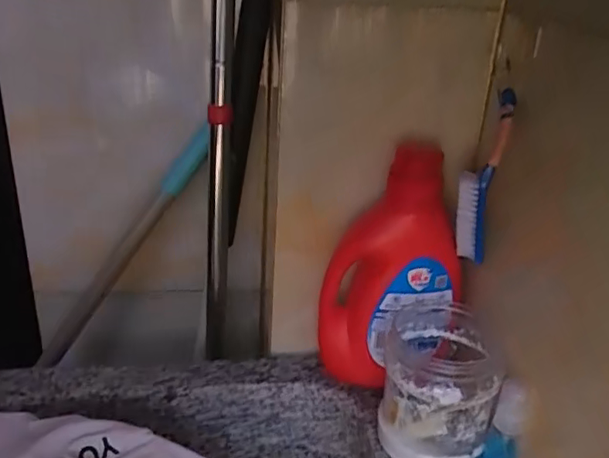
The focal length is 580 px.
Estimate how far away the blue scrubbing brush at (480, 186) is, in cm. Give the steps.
Edges: (504, 88), (468, 259)
Actual size across the view ≈ 15.6 cm
Size in pixels = sqrt((504 - 468)^2 + (259 - 88)^2) = 175 px
Distance = focal length * actual size / size in pixels = 580 * 15.6 / 175 = 51.7 cm
